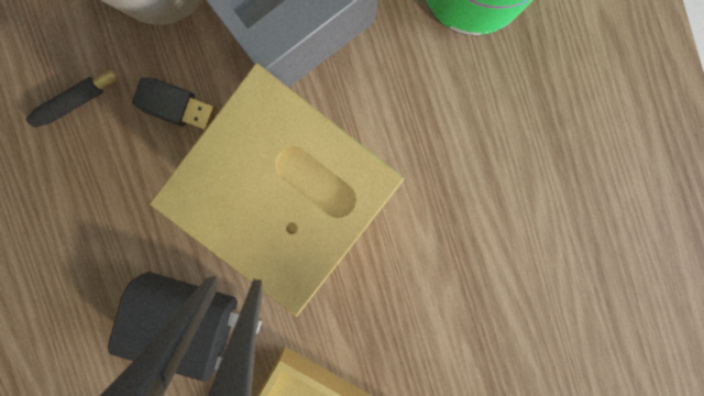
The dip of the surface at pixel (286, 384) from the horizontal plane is 0 degrees.
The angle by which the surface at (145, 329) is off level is 0 degrees.
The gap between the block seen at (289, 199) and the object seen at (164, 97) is 2 cm.
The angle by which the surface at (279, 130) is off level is 0 degrees.
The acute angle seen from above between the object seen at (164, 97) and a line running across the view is 21 degrees.
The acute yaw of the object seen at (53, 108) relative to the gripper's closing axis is 33 degrees.
